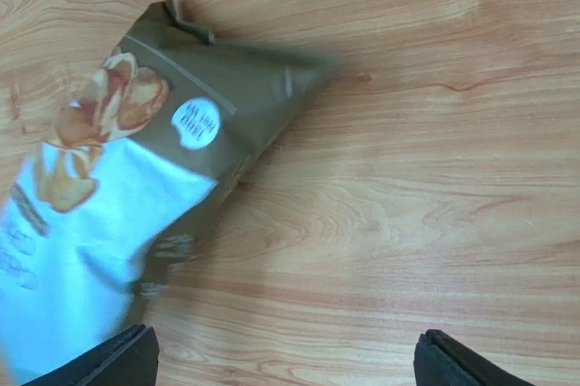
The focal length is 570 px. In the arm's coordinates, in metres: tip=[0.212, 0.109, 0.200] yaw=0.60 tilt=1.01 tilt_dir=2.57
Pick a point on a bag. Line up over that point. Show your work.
Bag: at (99, 232)
Spot straight below the gripper: (469, 303)
Offset right in the picture ≈ -0.187 m
Offset up in the picture ≈ 0.042 m
Picture right, in the arm's axes = (cos(yaw), sin(yaw)) = (cos(0.60), sin(0.60)) = (0.825, 0.565)
Picture up, in the arm's axes = (-sin(yaw), cos(yaw)) = (-0.565, 0.825)
Move = offset right * picture right + offset up * picture up = -0.187 * (0.825, 0.565) + 0.042 * (-0.565, 0.825) = (-0.178, -0.071) m
New position = tip + move = (0.212, 0.109) + (-0.178, -0.071) = (0.034, 0.038) m
Length of the move = sqrt((-0.178)^2 + (-0.071)^2) = 0.192 m
Lined up before moving (within 0.02 m)? 0.192 >= 0.02, so no
